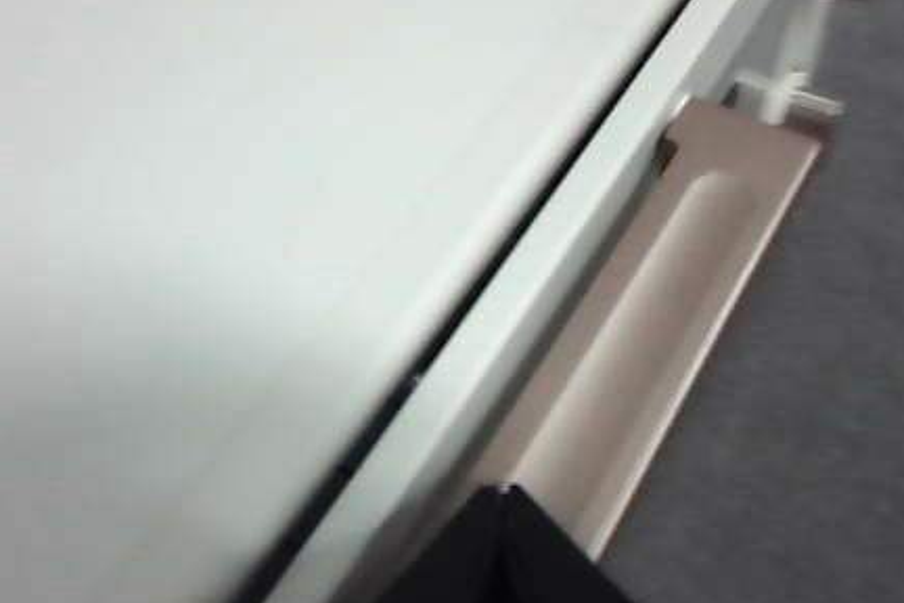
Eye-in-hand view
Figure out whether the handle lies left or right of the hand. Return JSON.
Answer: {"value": "right"}
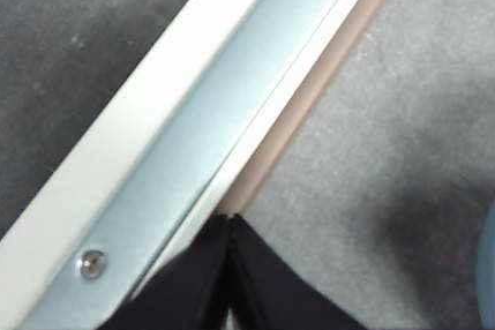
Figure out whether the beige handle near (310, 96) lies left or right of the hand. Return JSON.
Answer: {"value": "right"}
